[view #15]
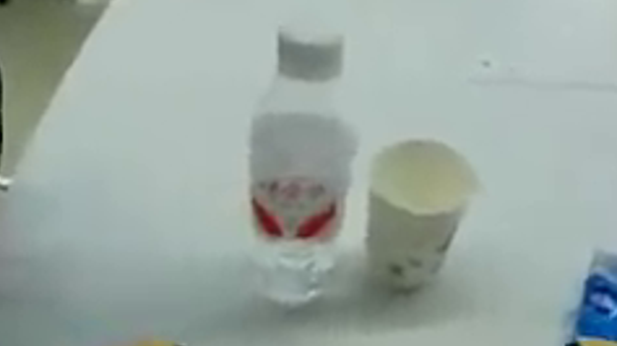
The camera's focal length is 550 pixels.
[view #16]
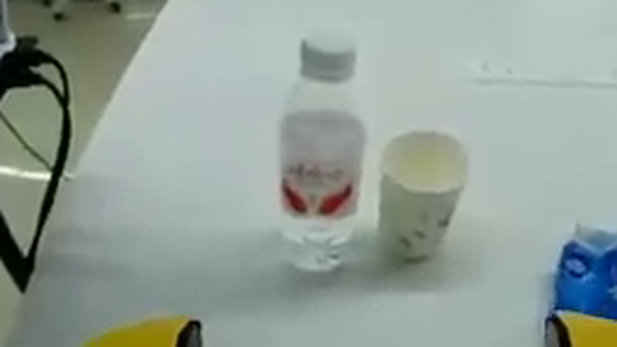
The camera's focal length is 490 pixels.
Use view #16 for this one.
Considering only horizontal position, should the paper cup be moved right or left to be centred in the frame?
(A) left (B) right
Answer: (A) left
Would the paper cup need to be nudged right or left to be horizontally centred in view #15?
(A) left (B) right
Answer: (A) left
